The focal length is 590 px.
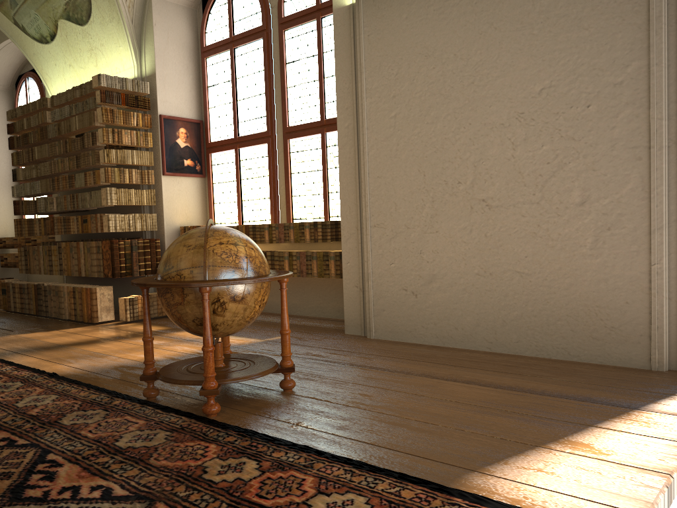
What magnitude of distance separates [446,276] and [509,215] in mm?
953

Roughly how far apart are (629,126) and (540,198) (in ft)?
3.17

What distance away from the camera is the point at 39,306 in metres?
10.1

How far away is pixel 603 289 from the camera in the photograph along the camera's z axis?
17.4ft

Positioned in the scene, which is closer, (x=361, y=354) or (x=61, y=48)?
(x=361, y=354)

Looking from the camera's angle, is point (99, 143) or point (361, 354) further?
point (99, 143)

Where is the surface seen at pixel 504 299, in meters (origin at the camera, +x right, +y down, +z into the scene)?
(1.68, 0.34, 5.91)

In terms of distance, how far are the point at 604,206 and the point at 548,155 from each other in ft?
2.34

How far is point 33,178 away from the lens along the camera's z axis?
10.9 metres

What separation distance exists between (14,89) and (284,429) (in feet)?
49.3

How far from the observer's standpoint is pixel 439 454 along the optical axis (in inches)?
133

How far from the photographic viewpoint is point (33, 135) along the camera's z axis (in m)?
10.6

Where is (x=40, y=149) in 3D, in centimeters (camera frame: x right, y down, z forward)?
(-529, -206, 1041)

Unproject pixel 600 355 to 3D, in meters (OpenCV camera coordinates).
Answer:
(2.39, 0.82, 5.35)

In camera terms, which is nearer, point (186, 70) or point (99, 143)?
point (99, 143)

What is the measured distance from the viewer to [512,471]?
311 cm

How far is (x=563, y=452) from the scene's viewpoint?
3.35m

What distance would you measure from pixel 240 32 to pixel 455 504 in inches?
343

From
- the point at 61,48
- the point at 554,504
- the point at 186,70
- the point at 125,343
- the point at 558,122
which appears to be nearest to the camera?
the point at 554,504

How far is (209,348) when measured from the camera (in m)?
4.20

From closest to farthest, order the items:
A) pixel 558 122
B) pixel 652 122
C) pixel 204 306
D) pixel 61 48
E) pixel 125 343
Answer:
pixel 204 306 < pixel 652 122 < pixel 558 122 < pixel 125 343 < pixel 61 48

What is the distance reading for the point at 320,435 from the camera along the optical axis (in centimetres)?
377

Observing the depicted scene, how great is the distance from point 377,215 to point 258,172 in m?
3.32
